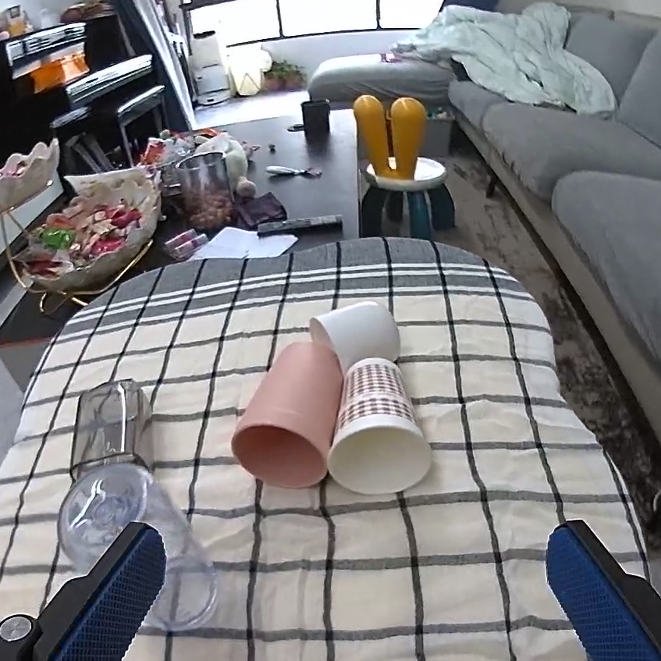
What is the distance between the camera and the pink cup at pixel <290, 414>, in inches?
13.0 inches

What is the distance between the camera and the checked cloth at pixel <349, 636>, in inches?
11.2 inches

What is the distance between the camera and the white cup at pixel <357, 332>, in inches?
15.8 inches

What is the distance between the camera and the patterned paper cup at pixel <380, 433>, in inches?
12.7 inches

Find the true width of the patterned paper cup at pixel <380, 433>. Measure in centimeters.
6.1 centimeters

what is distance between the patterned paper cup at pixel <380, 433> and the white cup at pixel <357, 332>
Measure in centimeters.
11.2 centimeters

